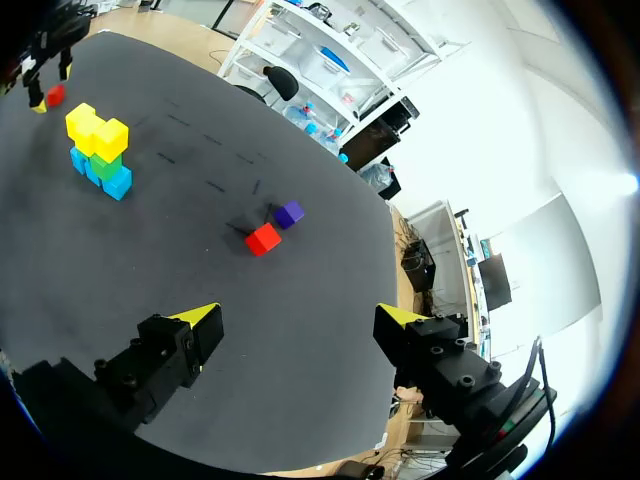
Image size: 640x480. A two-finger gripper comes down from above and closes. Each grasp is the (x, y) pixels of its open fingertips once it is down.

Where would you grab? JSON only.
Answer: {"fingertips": [[249, 227], [270, 257]]}

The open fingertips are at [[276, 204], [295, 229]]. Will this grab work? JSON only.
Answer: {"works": true}

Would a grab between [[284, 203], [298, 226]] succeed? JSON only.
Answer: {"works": true}

